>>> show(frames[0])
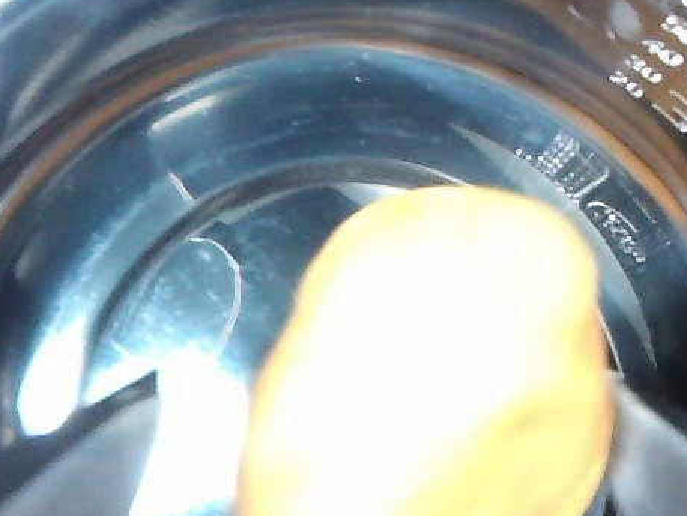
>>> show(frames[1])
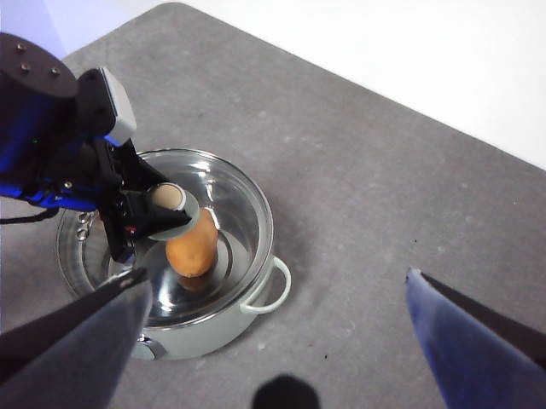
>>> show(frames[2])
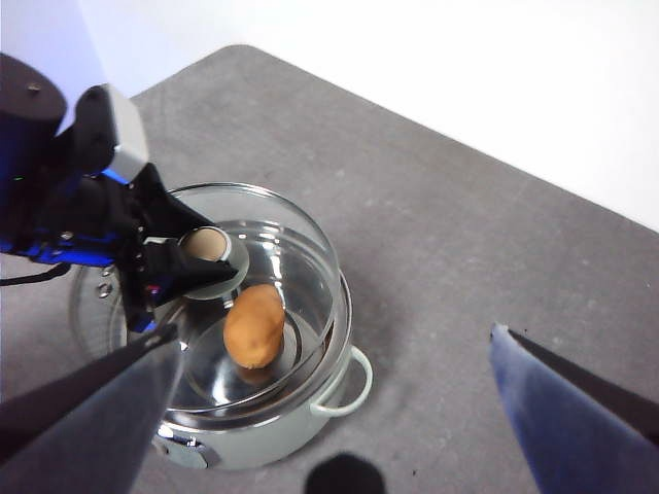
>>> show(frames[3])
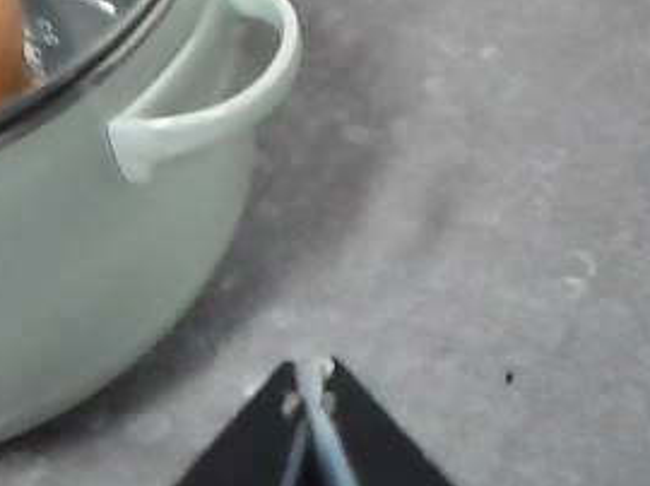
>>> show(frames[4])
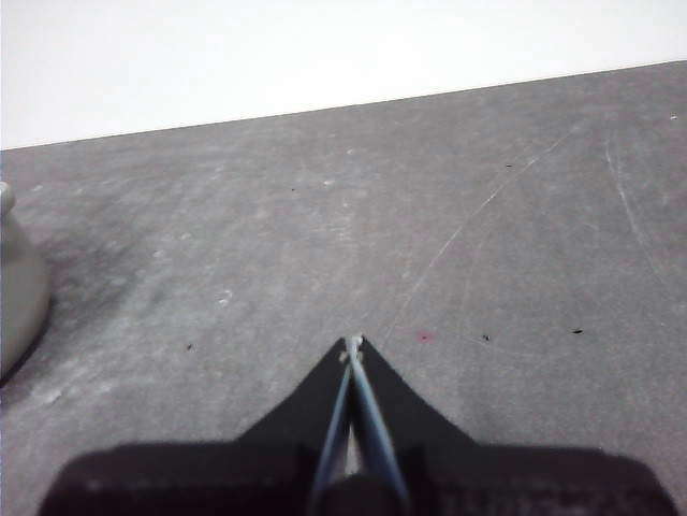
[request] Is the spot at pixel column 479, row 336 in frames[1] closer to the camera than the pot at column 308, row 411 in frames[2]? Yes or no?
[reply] Yes.
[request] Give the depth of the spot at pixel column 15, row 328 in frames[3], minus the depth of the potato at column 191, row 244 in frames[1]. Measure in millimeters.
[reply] -167
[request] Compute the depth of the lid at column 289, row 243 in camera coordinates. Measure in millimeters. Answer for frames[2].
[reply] 514
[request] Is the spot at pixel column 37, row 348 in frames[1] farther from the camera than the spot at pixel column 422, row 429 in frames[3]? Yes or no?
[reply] No.
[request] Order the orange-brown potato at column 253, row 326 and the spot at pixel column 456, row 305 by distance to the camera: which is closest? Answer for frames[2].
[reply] orange-brown potato at column 253, row 326
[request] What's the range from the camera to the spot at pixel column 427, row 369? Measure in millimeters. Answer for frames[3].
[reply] 379
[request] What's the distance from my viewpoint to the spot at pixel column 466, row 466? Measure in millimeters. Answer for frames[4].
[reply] 55
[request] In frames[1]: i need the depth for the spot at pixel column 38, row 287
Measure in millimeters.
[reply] 540
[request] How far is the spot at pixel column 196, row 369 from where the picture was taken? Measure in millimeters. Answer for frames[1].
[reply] 494
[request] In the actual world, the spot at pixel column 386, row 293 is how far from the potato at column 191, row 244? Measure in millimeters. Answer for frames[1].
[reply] 291
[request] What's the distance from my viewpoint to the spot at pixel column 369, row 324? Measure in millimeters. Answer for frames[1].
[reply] 538
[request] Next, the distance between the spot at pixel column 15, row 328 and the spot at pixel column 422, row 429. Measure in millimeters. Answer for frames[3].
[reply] 137
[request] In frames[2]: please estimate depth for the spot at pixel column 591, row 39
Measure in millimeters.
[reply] 614
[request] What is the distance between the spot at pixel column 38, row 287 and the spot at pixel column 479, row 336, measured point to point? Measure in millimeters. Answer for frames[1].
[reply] 595
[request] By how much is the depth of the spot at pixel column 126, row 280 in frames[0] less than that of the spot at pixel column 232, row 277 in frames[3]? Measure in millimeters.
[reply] 239
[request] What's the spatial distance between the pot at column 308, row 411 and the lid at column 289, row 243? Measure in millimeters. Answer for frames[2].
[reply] 180
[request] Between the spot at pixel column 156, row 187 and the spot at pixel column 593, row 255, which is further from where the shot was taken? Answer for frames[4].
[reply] spot at pixel column 156, row 187
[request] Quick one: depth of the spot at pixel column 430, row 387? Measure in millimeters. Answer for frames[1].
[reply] 496
